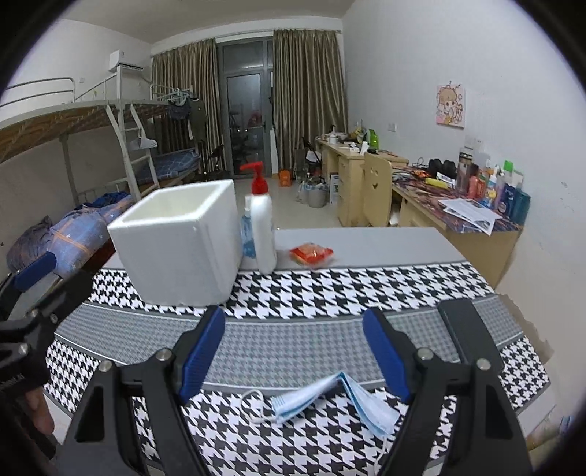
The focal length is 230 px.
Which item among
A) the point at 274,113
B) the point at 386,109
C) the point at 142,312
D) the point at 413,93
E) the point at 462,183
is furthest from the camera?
the point at 274,113

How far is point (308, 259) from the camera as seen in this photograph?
424mm

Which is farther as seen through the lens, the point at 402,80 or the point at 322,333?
the point at 402,80

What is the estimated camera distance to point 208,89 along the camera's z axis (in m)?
2.838

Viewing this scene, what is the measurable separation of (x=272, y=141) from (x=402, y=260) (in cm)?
366.3

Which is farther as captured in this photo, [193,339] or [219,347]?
[219,347]

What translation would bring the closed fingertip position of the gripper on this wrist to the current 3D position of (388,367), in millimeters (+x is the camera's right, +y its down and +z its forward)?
(39, 13, -50)

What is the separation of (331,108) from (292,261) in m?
3.650

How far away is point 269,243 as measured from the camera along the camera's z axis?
1.280 ft

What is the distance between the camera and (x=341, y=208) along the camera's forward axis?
2158 millimetres

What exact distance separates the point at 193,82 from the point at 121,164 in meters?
1.800

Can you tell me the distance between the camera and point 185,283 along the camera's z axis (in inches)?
12.33

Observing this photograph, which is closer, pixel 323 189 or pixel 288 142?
pixel 323 189

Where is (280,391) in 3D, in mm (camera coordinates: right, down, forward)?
(-15, 169, 229)

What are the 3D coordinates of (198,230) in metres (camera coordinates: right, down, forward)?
(-0.118, -0.024, 0.262)

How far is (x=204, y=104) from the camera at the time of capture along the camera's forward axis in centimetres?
295.1

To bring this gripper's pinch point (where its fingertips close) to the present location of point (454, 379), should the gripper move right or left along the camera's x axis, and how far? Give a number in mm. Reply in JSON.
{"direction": "right", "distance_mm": 60}

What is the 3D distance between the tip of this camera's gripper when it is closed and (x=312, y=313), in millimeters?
217

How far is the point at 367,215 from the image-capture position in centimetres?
134.0

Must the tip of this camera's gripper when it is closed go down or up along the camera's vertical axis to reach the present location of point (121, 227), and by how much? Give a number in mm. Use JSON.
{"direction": "up", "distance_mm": 68}

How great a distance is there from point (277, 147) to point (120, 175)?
256.5 cm

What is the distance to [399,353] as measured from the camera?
7.6cm

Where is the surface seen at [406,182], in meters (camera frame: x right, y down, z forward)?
(0.562, -0.330, 0.980)

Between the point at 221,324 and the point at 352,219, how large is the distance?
76.23 inches

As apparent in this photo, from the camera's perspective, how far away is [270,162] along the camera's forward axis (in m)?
3.809

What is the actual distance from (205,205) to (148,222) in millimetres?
85

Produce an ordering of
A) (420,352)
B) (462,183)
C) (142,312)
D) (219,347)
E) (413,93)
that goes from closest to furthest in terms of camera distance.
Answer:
(420,352) → (219,347) → (142,312) → (462,183) → (413,93)
